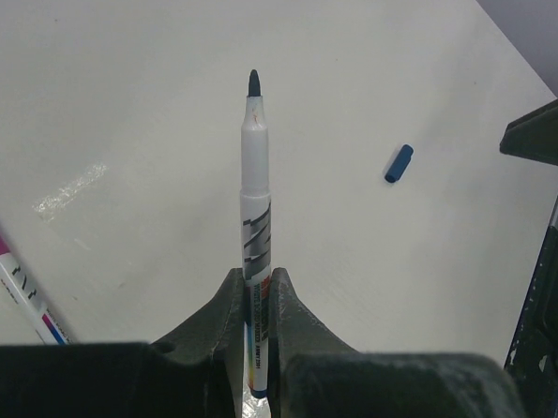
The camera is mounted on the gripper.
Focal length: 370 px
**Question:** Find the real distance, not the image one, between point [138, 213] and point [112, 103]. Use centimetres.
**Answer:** It's about 7.6 cm.

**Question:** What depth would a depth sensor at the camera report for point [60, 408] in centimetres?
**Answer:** Somewhere near 3.0 cm.

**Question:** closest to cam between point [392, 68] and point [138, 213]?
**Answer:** Point [138, 213] is nearer the lens.

